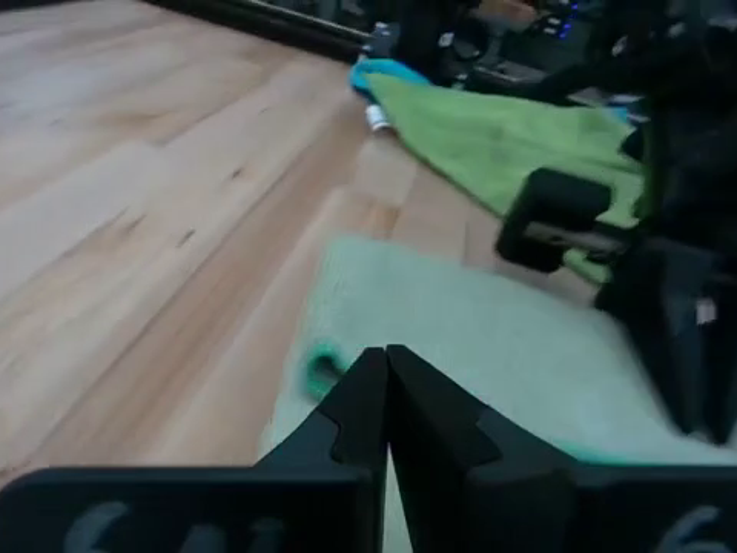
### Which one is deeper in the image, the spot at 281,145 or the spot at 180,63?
The spot at 180,63

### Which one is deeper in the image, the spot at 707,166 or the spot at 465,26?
The spot at 465,26

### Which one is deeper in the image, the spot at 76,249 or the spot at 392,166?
The spot at 392,166

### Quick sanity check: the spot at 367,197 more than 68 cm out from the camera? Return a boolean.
False

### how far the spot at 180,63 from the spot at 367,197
24.5 cm

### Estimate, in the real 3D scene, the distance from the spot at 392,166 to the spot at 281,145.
8.3 cm

